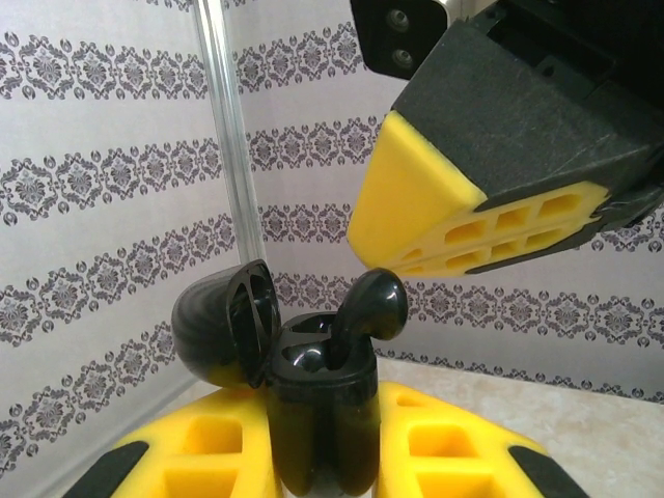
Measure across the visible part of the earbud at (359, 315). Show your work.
Real size ≈ 1.7 cm
Endpoints: (331, 331), (405, 291)
Size in pixels = √((405 - 331)² + (331 - 291)²) = 84 px
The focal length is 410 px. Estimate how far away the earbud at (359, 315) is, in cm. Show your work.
Depth = focal length × real size / size in pixels = 410 × 1.7 / 84 = 8.3 cm
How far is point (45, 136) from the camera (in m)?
0.482
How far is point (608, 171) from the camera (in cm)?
8.7
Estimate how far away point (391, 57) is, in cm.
16.7
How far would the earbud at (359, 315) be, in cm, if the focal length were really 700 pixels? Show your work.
Depth = focal length × real size / size in pixels = 700 × 1.7 / 84 = 14.2 cm
